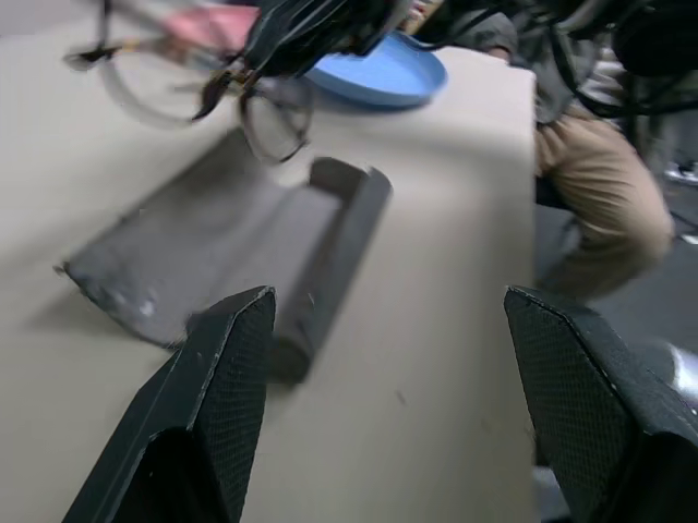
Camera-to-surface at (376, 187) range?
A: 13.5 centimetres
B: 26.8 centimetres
B
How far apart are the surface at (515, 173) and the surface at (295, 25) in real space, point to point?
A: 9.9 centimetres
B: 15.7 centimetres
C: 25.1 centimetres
C
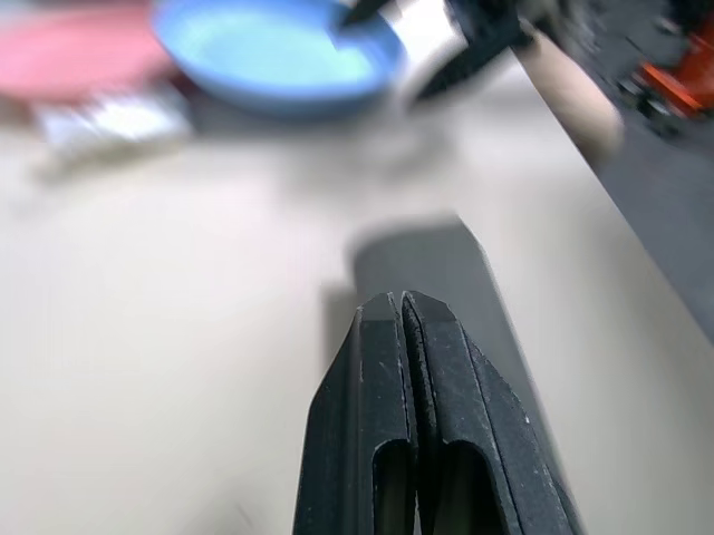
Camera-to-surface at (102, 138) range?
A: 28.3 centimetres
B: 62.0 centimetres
A
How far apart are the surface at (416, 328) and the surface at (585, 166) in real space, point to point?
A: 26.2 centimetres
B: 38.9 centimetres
A
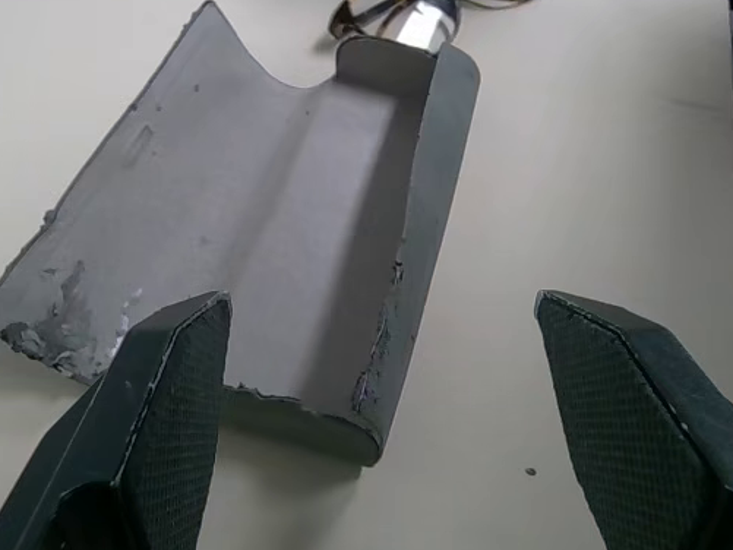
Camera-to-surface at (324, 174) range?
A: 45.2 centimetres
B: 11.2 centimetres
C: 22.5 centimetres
C
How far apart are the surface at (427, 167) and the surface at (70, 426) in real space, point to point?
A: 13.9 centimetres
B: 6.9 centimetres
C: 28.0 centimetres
A
